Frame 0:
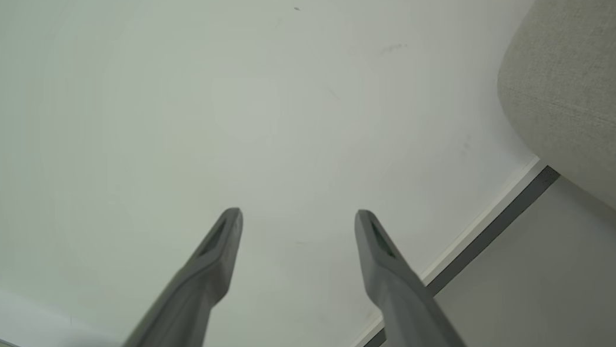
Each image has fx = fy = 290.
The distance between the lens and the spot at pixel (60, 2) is 45.9 centimeters.
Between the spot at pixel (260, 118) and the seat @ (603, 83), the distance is 45.3 centimeters.
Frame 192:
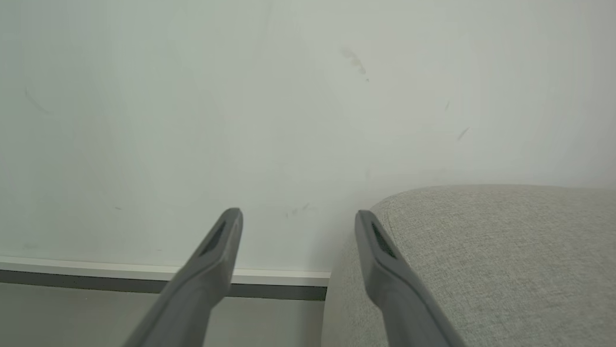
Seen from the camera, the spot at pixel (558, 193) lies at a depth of 26.0 centimeters.
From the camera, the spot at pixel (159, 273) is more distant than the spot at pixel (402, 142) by 9.1 centimeters.
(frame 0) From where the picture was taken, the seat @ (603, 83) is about 22.4 centimeters away.
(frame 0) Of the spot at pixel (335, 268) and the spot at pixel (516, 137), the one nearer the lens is the spot at pixel (516, 137).
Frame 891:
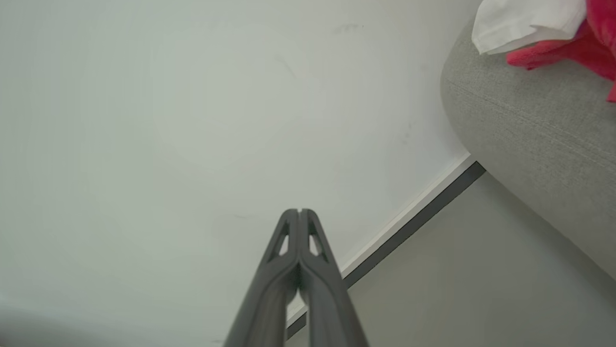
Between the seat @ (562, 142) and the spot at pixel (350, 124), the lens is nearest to the seat @ (562, 142).
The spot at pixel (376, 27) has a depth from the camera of 48.8 centimeters.
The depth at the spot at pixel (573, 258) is 41.9 centimeters.
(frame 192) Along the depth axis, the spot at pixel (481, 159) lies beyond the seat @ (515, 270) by 24.3 centimeters.
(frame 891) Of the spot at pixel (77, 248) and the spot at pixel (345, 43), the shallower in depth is the spot at pixel (345, 43).
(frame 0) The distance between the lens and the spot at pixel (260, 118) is 54.0 centimeters.
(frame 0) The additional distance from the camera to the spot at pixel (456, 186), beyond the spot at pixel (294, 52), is 9.6 centimeters.
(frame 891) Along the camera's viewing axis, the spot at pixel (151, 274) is 69.9 centimeters out.
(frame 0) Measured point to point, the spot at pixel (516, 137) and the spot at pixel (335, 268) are 46.5 centimeters apart.
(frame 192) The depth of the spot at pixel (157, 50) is 34.5 centimeters.
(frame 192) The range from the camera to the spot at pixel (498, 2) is 32.8 centimeters.
